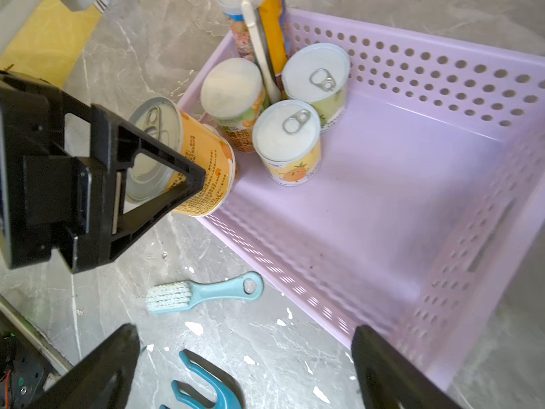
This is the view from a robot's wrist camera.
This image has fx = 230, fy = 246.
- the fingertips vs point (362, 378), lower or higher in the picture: higher
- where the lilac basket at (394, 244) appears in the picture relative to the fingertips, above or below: above
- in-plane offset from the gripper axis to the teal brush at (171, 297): left: 90 millimeters, down: 145 millimeters
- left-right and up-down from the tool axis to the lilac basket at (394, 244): right: 163 millimeters, down: 57 millimeters
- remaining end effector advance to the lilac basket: 141 millimeters
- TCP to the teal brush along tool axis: 154 millimeters
